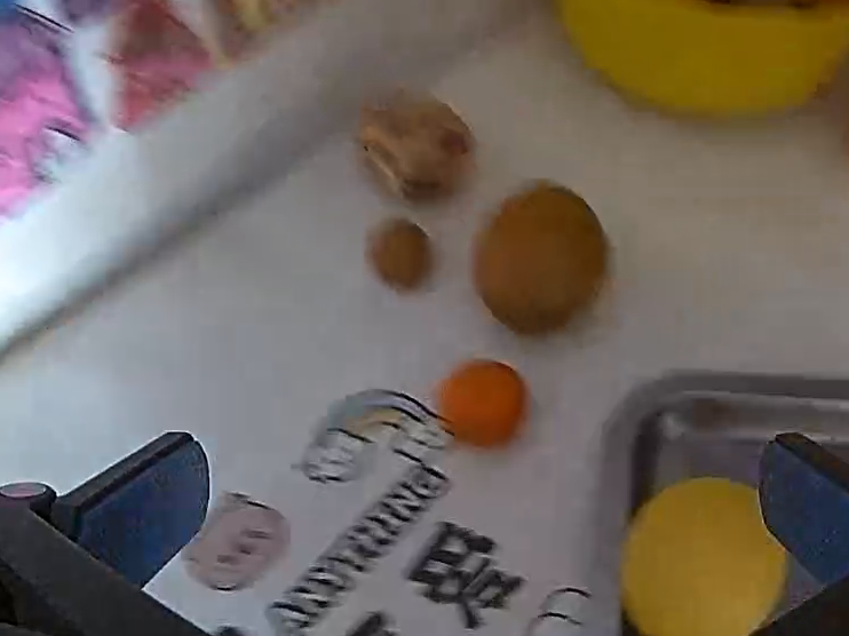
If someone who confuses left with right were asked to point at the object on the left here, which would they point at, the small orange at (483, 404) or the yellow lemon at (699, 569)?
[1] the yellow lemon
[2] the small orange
1
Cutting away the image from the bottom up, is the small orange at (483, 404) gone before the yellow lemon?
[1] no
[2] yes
1
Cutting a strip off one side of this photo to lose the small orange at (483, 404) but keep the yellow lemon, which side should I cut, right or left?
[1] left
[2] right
1
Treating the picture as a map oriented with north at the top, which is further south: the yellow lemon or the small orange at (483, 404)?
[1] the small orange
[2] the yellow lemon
2
